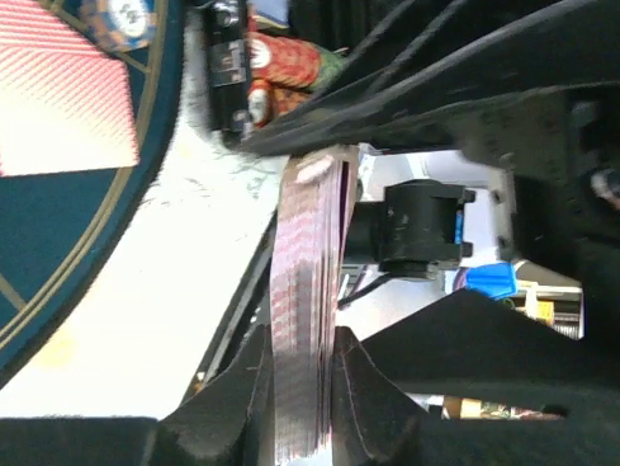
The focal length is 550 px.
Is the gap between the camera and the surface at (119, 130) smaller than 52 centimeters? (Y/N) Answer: Y
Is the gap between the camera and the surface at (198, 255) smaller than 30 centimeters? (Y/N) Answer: N
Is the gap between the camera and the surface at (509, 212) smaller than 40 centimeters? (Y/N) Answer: Y
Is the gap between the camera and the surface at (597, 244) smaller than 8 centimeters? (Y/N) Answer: N
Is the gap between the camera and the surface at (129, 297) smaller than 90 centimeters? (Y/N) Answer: Y
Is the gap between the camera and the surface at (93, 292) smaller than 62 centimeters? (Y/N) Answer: Y
